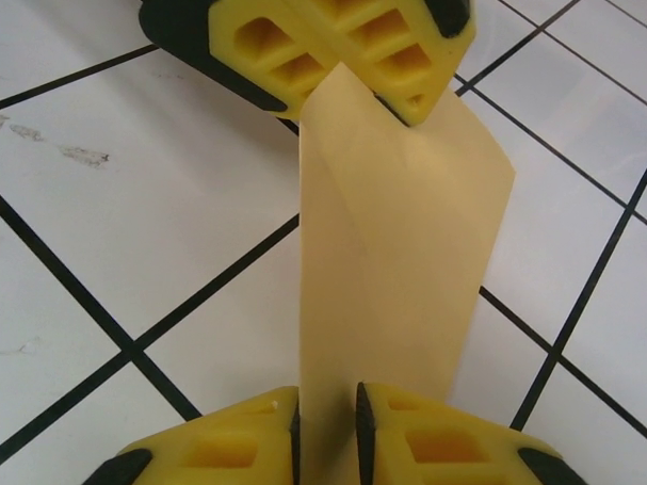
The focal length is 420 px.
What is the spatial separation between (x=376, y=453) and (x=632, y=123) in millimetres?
266

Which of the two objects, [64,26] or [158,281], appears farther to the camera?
[64,26]

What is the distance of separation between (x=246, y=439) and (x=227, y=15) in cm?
7.3

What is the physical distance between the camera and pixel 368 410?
0.249 ft

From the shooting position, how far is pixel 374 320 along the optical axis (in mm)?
105

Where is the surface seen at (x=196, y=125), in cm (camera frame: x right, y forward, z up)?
(-4.9, 16.3, 4.5)

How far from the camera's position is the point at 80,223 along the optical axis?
0.432ft

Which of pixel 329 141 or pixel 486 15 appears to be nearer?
pixel 329 141

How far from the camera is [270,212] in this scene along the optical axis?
15.1 cm

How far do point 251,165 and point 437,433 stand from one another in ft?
0.387

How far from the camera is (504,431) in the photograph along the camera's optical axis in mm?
68

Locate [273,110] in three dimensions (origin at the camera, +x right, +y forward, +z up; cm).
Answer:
(-1.2, 10.0, 3.1)

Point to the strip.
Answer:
(400, 237)

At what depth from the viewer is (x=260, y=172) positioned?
159mm

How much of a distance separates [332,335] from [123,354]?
2.49 inches

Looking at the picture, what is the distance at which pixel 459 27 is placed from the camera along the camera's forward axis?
0.078 metres

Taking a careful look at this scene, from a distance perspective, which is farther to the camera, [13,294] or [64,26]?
[64,26]

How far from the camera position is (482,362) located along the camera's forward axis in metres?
0.141
